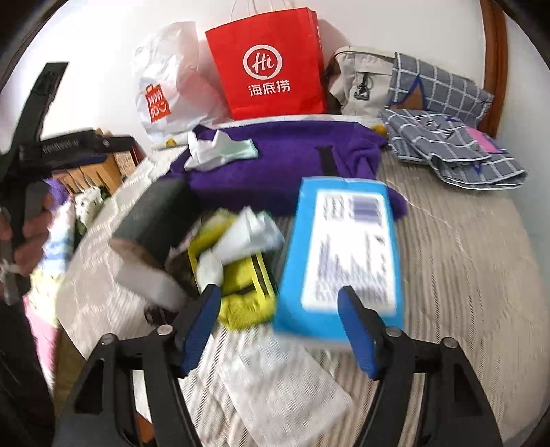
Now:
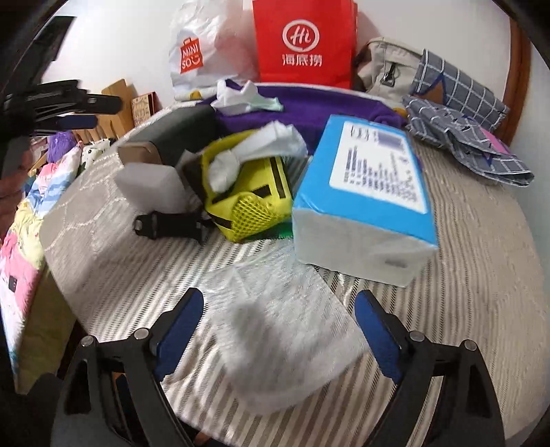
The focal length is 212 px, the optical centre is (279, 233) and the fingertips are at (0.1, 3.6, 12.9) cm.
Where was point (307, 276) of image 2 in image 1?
[299, 357]
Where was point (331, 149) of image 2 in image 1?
[303, 249]
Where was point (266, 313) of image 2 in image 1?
[270, 390]
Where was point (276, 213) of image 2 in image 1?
[263, 313]
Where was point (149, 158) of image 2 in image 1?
[140, 254]
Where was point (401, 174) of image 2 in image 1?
[375, 262]
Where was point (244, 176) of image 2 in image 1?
[230, 274]
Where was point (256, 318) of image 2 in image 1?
[263, 394]
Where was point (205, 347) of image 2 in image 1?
[230, 416]
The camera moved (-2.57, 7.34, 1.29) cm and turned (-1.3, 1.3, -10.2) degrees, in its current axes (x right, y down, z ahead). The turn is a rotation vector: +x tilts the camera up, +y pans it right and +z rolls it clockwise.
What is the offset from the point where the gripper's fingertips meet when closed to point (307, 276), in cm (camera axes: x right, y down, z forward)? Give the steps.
Same point in image 1: (299, 357)
Lens distortion: too large to triangulate
Depth by eye ~ 15.1 cm
Right of the camera = (x - centre x) * depth / focal length = (307 - 279) * 15.1 / 212 = 2.0 cm
Down from the camera = (y - centre y) * depth / focal length = (276 - 233) * 15.1 / 212 = 3.1 cm
From the fingertips = (right, down, depth) - fingertips = (2.0, 3.1, 15.1) - (0.1, 3.6, 12.9) = (1.9, -0.5, 2.2) cm
Would the fingertips close on that exact spot? no
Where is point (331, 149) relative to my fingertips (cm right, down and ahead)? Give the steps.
Same point in image 1: (303, 249)
Lens distortion: too large to triangulate
Depth by eye ~ 14.7 cm
Right of the camera ~ 3.9 cm
Down from the camera ~ -6.4 cm
From the fingertips = (right, down, depth) - fingertips = (3.9, -6.4, 14.7) - (0.1, 3.6, 12.9) = (3.8, -10.0, 1.8) cm
Would the fingertips close on that exact spot? no
